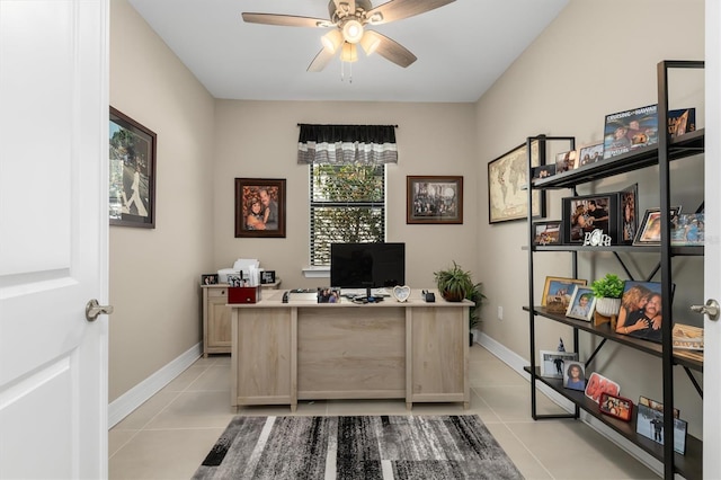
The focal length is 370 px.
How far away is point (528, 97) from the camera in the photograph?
129 inches

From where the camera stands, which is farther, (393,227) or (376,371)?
(393,227)

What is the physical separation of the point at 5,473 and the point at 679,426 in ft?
7.52

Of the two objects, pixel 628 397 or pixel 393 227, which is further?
pixel 393 227

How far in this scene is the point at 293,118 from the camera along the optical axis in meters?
4.44

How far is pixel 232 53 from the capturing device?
3.36 m

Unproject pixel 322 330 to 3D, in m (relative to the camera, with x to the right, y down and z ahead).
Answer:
(-0.28, 0.67, 2.74)

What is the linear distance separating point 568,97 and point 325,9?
1.91 metres

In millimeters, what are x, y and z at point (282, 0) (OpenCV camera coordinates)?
(-552, -1687, 2613)

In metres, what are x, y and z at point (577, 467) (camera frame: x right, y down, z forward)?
(1.17, 1.22, 1.99)

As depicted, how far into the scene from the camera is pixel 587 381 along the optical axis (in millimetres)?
2328

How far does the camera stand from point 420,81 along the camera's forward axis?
395 centimetres

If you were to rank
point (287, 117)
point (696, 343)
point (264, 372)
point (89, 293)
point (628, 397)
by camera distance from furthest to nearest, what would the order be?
1. point (287, 117)
2. point (264, 372)
3. point (628, 397)
4. point (696, 343)
5. point (89, 293)

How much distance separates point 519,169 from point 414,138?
1.49 metres

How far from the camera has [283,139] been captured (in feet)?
14.6

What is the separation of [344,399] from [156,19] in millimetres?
3247

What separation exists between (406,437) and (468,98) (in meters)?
3.74

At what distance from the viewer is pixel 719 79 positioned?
1.09m

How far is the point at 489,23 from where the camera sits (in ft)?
9.57

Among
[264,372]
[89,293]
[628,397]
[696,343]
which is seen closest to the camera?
[89,293]

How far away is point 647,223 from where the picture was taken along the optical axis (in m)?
1.74

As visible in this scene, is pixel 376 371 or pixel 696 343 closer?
pixel 696 343

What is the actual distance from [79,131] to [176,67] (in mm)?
2837
